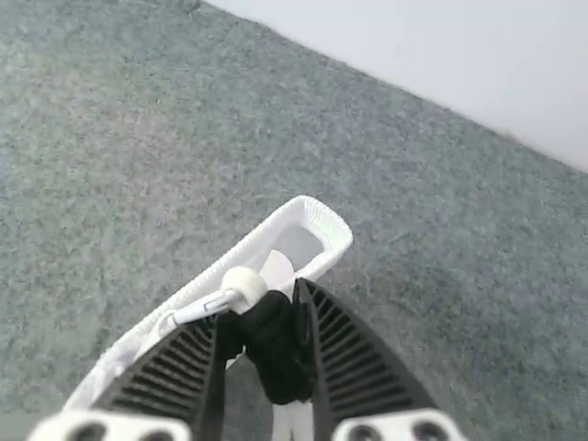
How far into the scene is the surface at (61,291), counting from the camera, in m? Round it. 0.37
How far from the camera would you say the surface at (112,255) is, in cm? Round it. 38
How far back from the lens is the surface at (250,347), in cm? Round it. 12
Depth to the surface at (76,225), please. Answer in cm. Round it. 40
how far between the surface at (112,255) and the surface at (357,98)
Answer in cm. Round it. 33
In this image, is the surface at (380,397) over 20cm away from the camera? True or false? False
